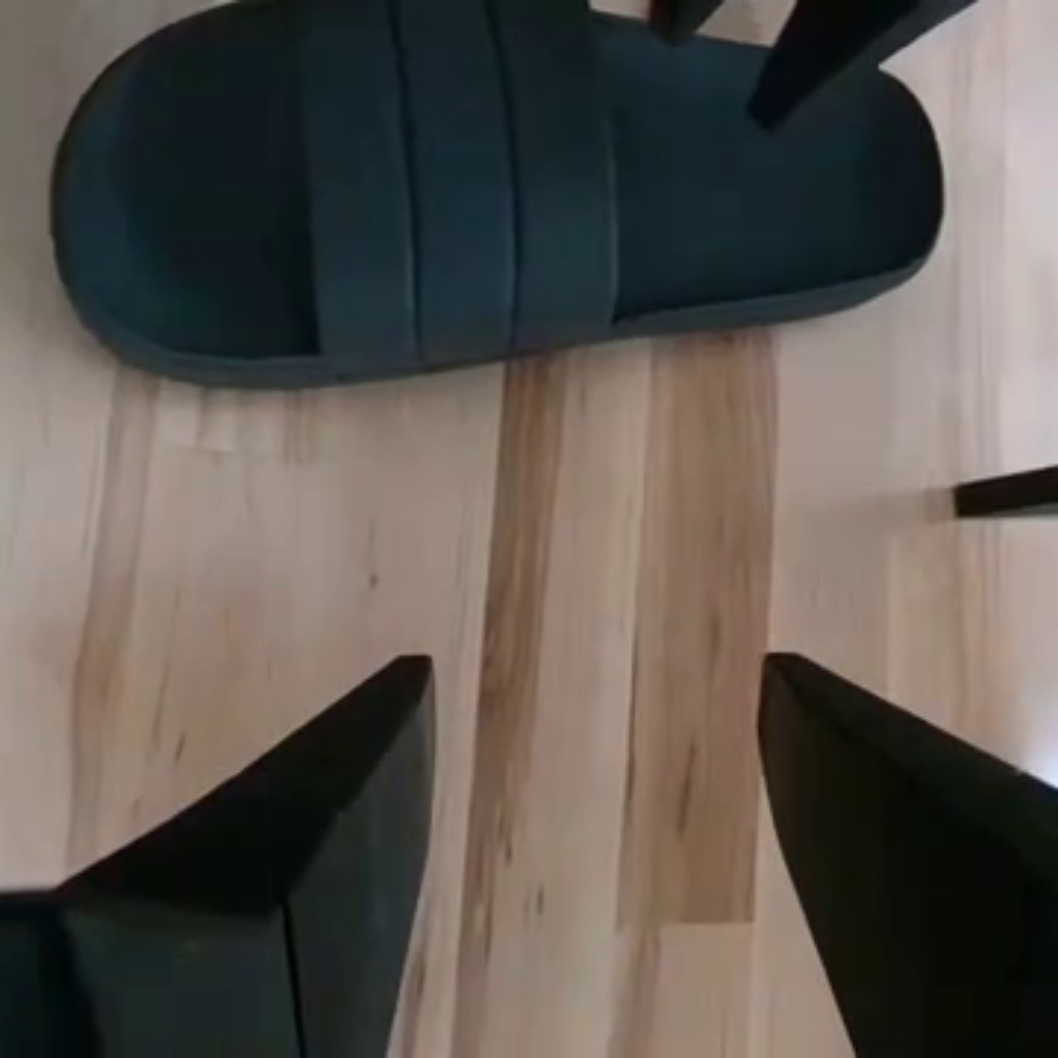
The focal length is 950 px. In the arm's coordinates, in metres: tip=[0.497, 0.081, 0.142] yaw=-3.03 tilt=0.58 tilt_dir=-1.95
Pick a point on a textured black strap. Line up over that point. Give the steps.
Textured black strap: at (357, 166)
Going straight down, the gripper lands at: (395, 675)
Error right in the picture ≈ -0.021 m
Error up in the picture ≈ 0.111 m
Picture right, in the arm's axes = (cos(yaw), sin(yaw)) = (cos(-3.03), sin(-3.03)) = (-0.994, -0.111)
Picture up, in the arm's axes = (-sin(yaw), cos(yaw)) = (0.111, -0.994)
Move = error right × picture right + error up × picture up = -0.021 × (-0.994, -0.111) + 0.111 × (0.111, -0.994) = (0.033, -0.108) m
Target = tip + move = (0.497, 0.081) + (0.033, -0.108) = (0.530, -0.027) m
Length of the move = √(0.033² + (-0.108)²) = 0.113 m
Lined up before the move (within 0.02 m)? 0.113 ≥ 0.02, so no
